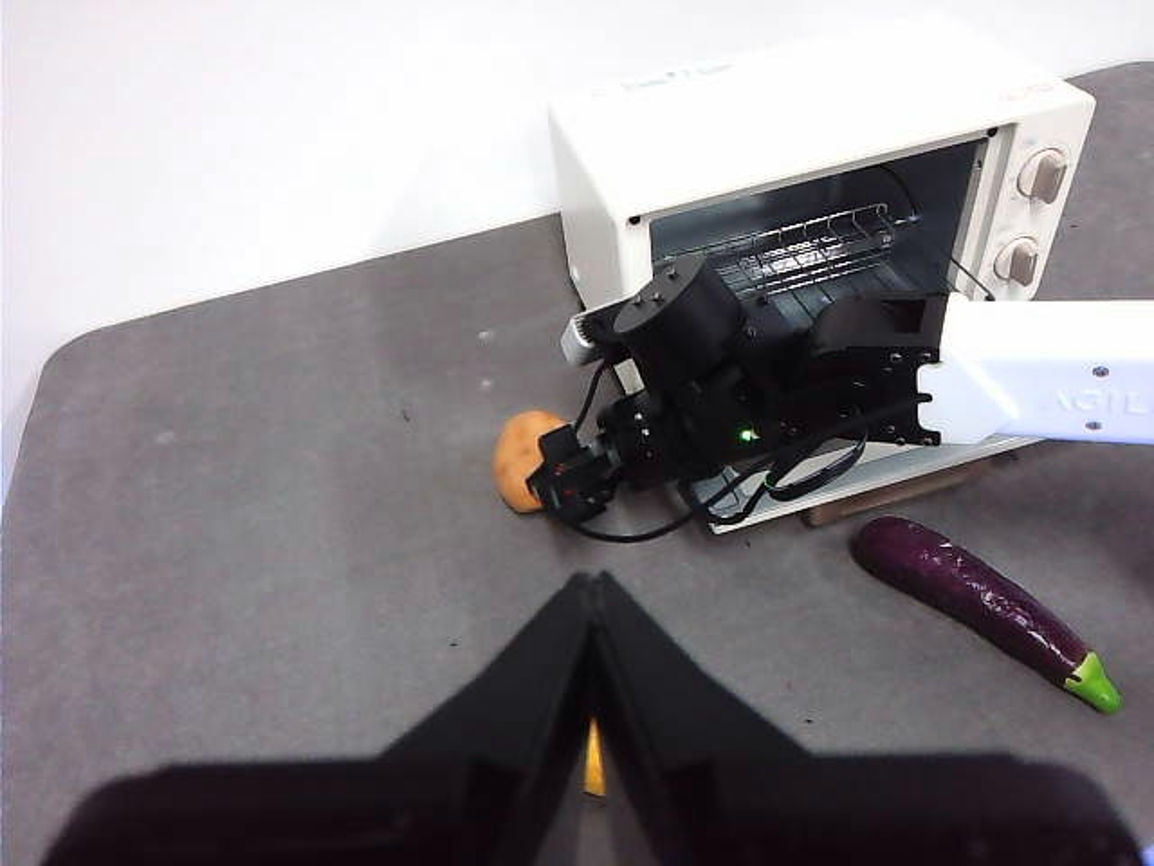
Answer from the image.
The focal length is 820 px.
If I'm looking through this camera, how far away is the eggplant at [898, 551]? A rough figure will do.
=> roughly 527 mm
Teleop here, how wide is the eggplant at [898, 551] so I can set the jaws? A rough figure will do.
=> roughly 37 mm
Length of the straight line joining the orange-brown potato at [514, 455] and the eggplant at [898, 551]? A rough figure will do.
=> roughly 275 mm
